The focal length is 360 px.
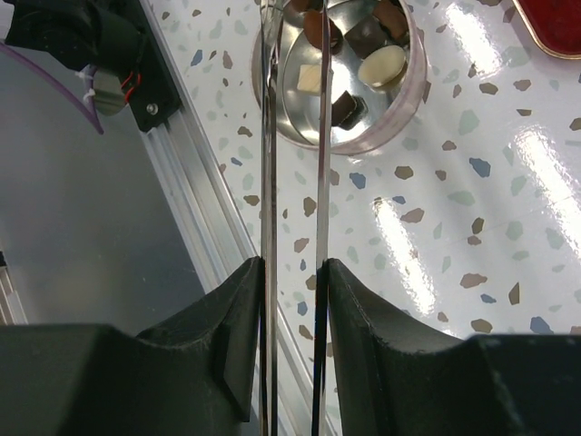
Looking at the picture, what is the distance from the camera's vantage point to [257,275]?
4.93 inches

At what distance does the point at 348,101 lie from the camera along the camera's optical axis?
0.31m

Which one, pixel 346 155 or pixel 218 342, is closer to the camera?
pixel 218 342

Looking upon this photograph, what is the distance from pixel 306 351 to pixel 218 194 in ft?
0.65

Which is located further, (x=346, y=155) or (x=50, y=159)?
(x=50, y=159)

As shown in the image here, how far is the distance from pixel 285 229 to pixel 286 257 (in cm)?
3.0

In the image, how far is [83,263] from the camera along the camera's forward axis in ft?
1.77

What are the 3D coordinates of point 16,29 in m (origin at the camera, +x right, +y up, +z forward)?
(-0.249, 0.172, 0.314)

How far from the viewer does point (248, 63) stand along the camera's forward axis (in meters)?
0.38

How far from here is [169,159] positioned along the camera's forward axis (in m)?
0.44

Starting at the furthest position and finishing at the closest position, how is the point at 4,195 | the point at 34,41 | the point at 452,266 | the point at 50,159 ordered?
1. the point at 4,195
2. the point at 50,159
3. the point at 34,41
4. the point at 452,266

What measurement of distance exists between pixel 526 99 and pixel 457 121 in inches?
1.95

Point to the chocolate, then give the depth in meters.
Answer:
[381,65], 0.289 meters

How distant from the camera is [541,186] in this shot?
0.882ft

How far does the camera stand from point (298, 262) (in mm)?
372

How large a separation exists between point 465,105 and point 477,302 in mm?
162

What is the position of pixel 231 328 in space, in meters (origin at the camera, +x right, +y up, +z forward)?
(-0.014, -0.023, 0.078)

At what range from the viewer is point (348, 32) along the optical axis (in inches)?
11.88
